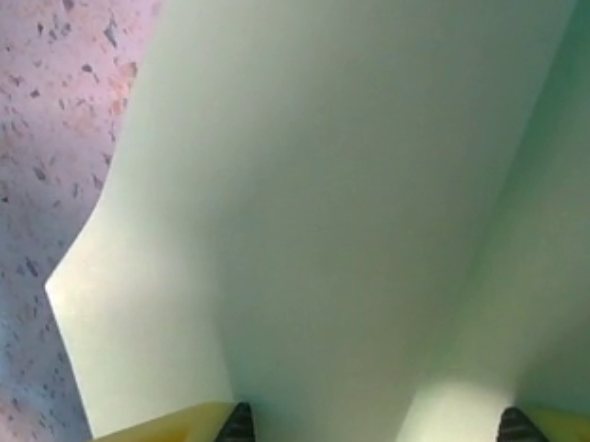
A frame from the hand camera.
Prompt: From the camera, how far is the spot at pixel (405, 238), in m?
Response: 0.087 m

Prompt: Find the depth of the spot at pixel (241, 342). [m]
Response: 0.108 m

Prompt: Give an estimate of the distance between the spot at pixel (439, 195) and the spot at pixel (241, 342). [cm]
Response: 4.0 cm

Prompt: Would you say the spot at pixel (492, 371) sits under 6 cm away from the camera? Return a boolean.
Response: false

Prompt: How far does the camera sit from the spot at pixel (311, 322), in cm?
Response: 9.9 cm

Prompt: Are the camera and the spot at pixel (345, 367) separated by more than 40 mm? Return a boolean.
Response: true

